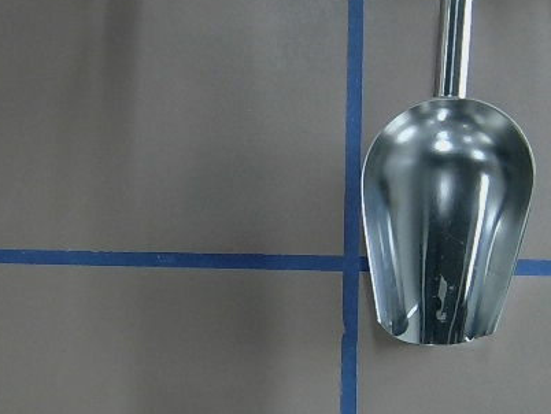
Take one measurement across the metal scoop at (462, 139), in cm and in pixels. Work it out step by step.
Real span ≈ 8.2 cm
Edges: (376, 139), (525, 139)
Span in pixels = 525 - 376 = 149 px
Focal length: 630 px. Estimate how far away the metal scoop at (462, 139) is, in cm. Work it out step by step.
Distance from the camera = focal length * real span / span in pixels = 630 * 8.2 / 149 = 34.7 cm
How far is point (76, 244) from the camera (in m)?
0.431
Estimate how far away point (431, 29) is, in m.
0.418
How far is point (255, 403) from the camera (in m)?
0.405
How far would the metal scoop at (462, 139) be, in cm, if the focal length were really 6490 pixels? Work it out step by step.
Distance from the camera = focal length * real span / span in pixels = 6490 * 8.2 / 149 = 357.2 cm
